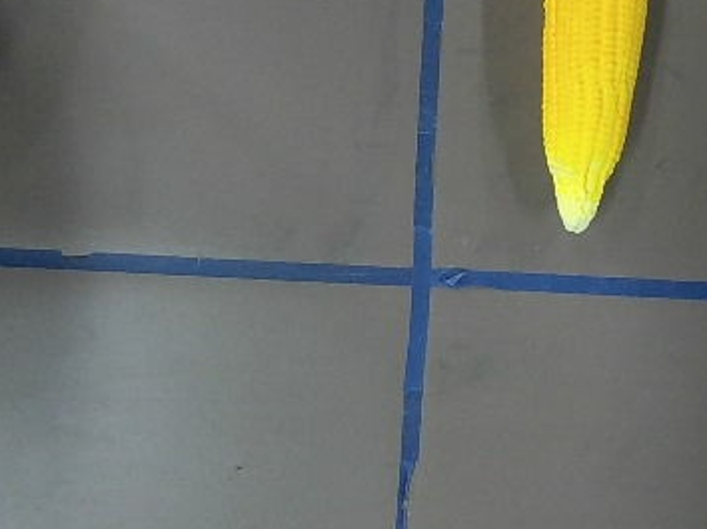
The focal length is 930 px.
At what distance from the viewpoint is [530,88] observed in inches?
19.06

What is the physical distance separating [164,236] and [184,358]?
66mm

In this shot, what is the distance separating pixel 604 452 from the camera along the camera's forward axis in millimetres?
498

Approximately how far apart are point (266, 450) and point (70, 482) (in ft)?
0.354

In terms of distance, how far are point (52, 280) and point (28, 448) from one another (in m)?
0.093

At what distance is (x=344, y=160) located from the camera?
49.1 centimetres

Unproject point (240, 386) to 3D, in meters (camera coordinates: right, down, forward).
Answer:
(-0.061, 0.066, 0.504)

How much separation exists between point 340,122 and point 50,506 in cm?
26.1

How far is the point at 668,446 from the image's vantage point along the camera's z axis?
0.496 metres

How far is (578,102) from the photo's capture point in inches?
17.37

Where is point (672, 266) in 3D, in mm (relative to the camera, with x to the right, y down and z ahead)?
(171, 1, 488)

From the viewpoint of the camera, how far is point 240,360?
1.648 feet

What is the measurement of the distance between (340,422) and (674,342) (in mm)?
186

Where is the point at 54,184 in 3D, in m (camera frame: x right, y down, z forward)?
(-0.156, -0.042, 0.499)

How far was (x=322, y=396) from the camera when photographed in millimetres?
502

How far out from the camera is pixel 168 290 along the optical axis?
0.501m

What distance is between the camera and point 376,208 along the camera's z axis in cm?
49.3

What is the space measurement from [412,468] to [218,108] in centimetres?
21.8
